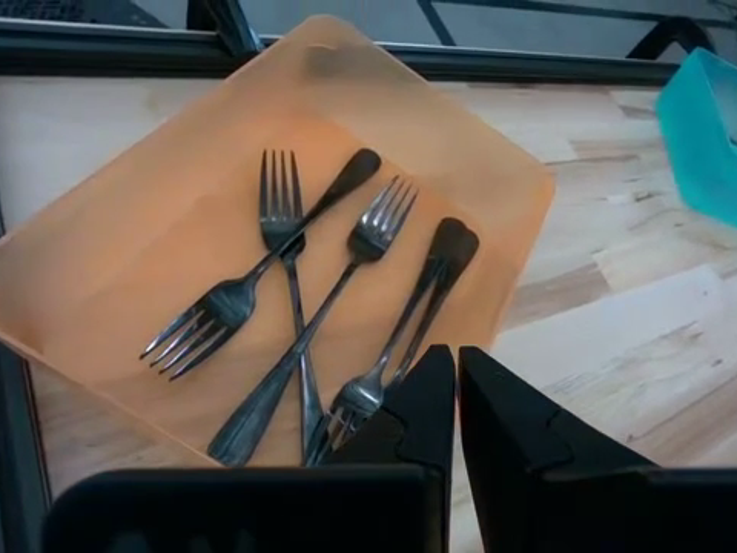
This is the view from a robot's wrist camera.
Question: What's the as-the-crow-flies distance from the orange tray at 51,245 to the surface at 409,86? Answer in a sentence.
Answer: Taking depth into account, the orange tray at 51,245 and the surface at 409,86 are 8.5 inches apart.

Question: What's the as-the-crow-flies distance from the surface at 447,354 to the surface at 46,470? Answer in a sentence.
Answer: Taking depth into account, the surface at 447,354 and the surface at 46,470 are 7.9 inches apart.

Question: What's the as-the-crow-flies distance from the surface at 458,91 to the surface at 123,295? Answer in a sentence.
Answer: Taking depth into account, the surface at 458,91 and the surface at 123,295 are 12.5 inches apart.

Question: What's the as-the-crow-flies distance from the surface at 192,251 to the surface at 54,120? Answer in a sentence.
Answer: Taking depth into account, the surface at 192,251 and the surface at 54,120 are 4.2 inches apart.

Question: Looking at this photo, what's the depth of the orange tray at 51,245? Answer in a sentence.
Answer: The orange tray at 51,245 appears at a camera distance of 8.6 inches.

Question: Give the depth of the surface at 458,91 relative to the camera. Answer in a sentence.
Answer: The camera is separated from the surface at 458,91 by 17.1 inches.

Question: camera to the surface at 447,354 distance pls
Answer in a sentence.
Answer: The z-distance from the camera to the surface at 447,354 is 4.0 inches.

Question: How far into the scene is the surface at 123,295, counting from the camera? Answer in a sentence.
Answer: From the lens, the surface at 123,295 is about 10.3 inches away.

